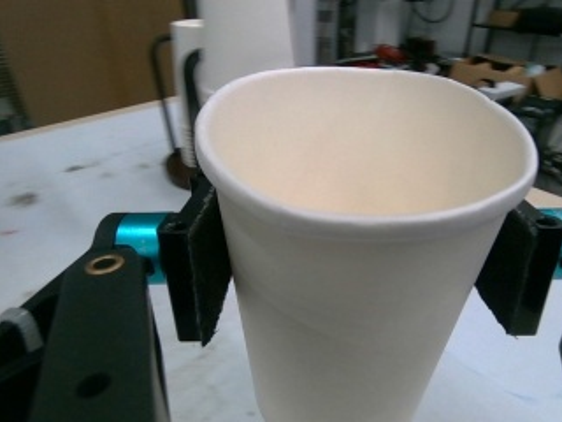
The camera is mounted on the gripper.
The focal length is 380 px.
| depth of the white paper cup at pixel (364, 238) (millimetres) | 53 |
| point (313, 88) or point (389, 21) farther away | point (389, 21) |
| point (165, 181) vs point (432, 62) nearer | point (165, 181) |
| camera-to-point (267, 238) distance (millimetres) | 61 |
